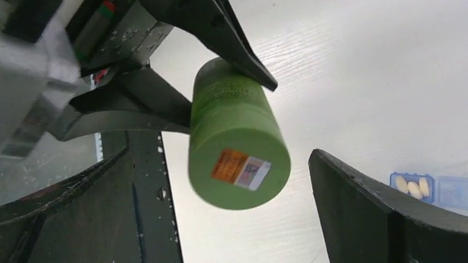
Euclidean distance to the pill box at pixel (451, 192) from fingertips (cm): 27.2
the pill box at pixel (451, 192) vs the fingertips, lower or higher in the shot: lower
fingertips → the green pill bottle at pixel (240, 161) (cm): 0.9
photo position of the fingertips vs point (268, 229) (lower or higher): higher
